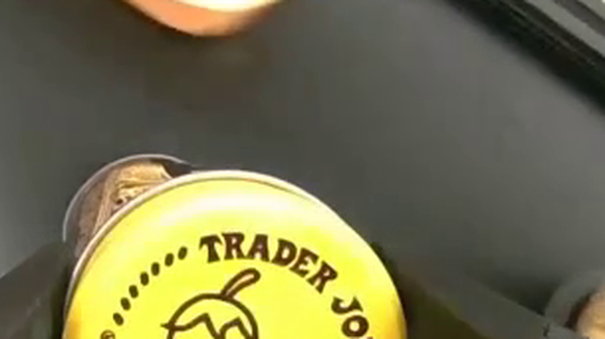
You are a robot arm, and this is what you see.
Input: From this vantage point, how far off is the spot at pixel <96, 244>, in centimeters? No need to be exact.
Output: 9 cm
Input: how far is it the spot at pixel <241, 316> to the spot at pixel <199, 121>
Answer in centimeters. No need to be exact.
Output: 17 cm
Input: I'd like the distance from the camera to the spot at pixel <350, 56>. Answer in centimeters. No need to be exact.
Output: 27 cm
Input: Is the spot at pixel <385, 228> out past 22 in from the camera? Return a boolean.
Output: False
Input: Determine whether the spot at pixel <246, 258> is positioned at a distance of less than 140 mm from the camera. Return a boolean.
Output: True
